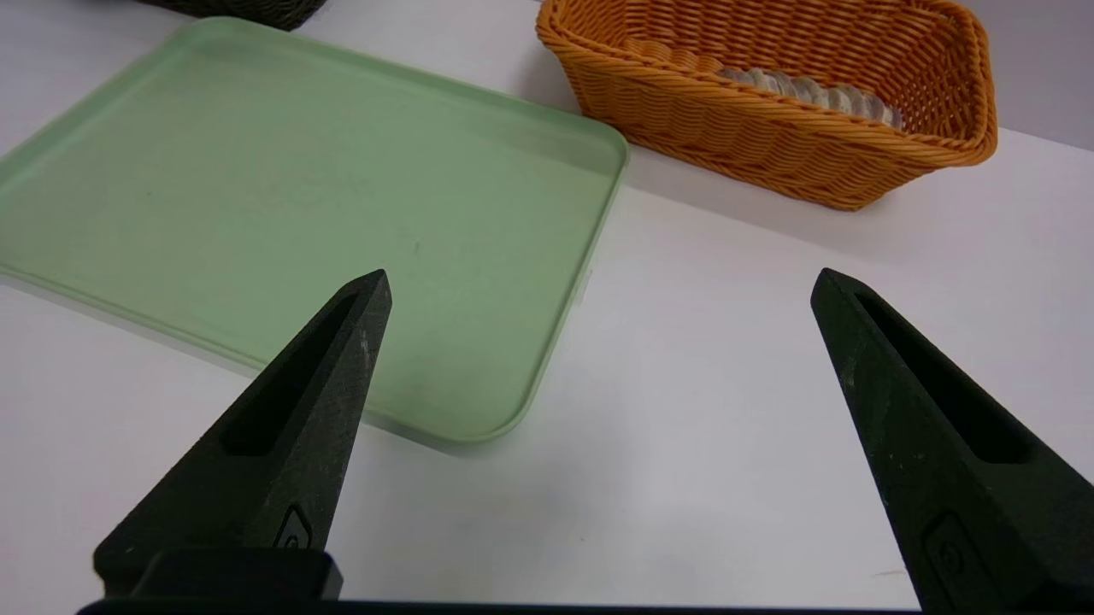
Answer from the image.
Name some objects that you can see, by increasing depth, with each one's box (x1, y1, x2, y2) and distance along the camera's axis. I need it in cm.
brown wicker basket: [537, 0, 997, 210]; 33.6 cm
green plastic tray: [0, 18, 628, 442]; 36.5 cm

